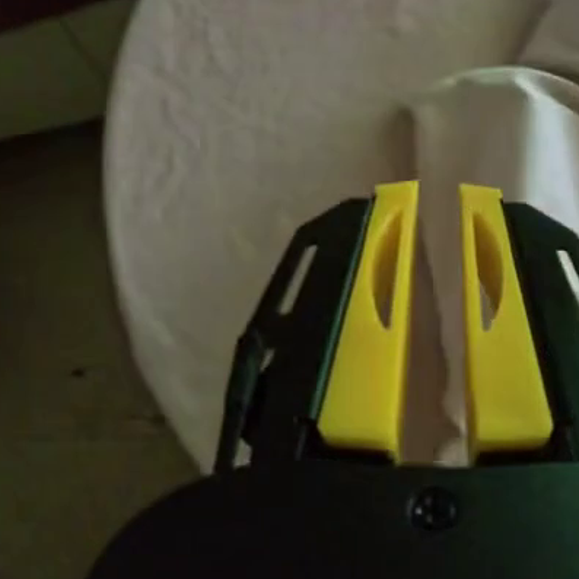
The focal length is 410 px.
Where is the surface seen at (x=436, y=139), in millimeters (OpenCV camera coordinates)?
(94, -98, 243)

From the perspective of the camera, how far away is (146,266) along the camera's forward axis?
26.1cm

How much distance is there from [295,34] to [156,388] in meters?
0.259

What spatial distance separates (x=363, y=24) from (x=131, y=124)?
7.36 inches

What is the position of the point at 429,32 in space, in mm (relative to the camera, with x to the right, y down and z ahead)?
(100, -201, 265)

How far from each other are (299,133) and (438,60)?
124mm

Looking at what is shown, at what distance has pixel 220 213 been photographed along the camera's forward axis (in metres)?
0.263

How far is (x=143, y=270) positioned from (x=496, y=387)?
23.4cm

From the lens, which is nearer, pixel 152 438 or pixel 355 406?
pixel 355 406

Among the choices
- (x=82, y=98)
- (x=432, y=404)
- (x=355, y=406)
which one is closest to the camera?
(x=355, y=406)

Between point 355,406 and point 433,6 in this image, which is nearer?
point 355,406

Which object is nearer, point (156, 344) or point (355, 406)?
point (355, 406)

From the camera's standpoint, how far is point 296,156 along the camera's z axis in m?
0.264

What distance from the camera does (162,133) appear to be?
0.870 ft

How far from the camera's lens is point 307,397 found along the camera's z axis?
7.5cm

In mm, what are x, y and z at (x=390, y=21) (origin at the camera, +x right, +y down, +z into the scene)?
(67, -207, 266)

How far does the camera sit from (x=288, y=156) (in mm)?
264

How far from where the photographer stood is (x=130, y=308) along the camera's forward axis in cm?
26.0

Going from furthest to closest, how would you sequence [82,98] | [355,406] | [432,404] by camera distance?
[82,98], [432,404], [355,406]

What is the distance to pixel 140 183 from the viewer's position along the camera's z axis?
26.3cm

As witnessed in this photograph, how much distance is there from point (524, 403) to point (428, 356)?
0.194 meters

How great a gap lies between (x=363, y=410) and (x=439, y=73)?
280 mm

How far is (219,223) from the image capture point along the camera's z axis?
0.863ft
